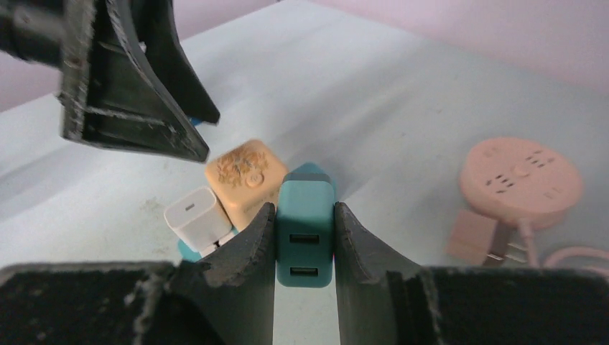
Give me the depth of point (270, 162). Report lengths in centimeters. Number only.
25.3

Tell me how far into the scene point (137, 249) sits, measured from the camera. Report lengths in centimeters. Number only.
31.5

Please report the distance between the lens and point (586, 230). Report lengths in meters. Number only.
0.286

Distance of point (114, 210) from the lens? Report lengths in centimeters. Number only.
35.3

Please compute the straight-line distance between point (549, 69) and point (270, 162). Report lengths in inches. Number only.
18.4

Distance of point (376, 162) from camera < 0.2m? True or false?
False

